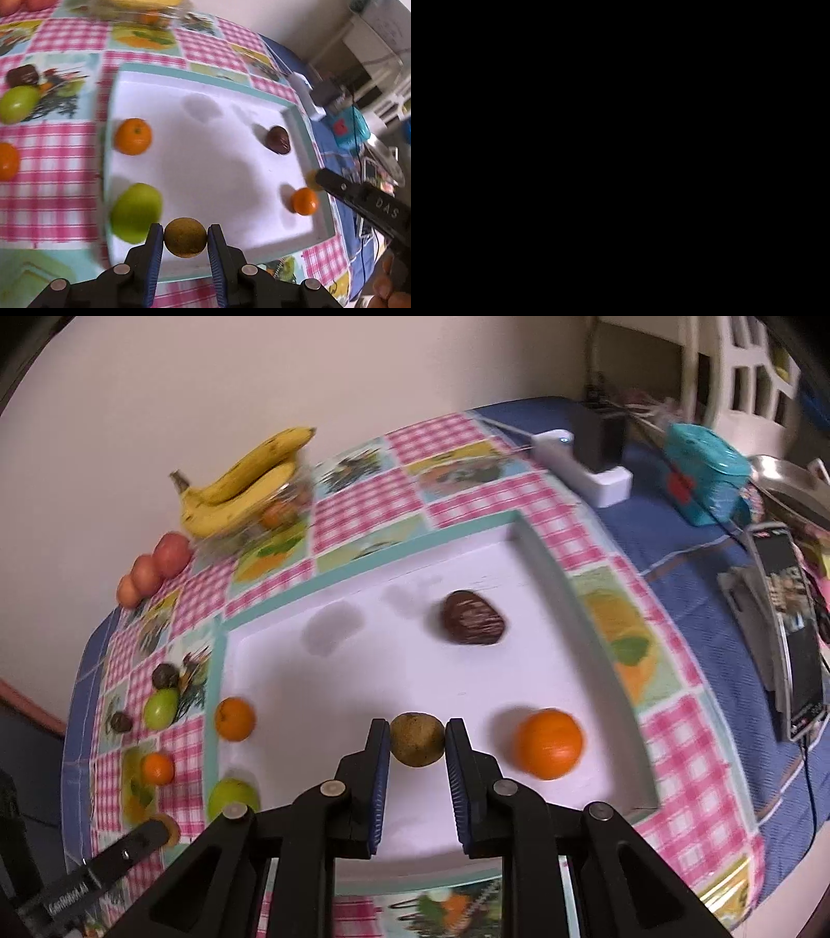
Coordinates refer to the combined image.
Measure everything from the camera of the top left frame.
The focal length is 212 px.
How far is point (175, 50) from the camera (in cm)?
29.3
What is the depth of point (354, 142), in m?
0.374
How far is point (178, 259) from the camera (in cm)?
18.5
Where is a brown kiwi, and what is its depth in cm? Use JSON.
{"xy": [185, 237], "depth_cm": 11.6}
